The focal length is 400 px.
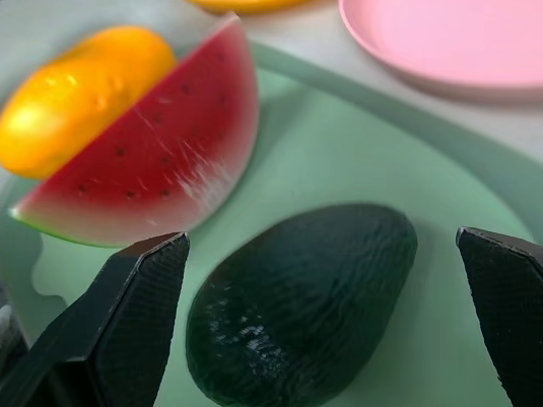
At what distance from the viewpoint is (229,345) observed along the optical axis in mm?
110

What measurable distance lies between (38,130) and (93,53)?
0.05 metres

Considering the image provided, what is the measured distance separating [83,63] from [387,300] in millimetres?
194

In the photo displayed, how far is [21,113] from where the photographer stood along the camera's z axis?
20.8 cm

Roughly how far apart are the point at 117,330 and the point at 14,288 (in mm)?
185

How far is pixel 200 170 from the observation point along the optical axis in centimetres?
19.4

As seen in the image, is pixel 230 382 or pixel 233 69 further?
pixel 233 69

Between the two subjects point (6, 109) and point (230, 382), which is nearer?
point (230, 382)

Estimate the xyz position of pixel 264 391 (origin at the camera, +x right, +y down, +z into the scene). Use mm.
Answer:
(-2, 50, 104)

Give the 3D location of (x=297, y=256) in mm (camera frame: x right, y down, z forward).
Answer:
(8, 16, 121)

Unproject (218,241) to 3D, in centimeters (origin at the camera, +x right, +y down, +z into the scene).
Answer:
(-2.5, 1.8, 19.0)

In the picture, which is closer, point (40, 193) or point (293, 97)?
point (40, 193)

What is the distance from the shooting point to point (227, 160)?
203 millimetres

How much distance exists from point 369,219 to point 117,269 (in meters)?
0.09

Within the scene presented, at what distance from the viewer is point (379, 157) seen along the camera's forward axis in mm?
186

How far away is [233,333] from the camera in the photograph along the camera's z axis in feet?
0.37

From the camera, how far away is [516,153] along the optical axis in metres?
0.17

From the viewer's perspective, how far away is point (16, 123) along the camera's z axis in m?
0.21

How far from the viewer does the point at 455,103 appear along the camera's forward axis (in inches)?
7.65

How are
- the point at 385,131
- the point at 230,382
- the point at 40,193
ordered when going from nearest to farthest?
the point at 230,382
the point at 40,193
the point at 385,131

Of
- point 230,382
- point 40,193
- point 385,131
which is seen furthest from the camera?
point 385,131

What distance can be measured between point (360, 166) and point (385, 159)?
0.01 metres

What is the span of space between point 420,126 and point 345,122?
3.7 centimetres
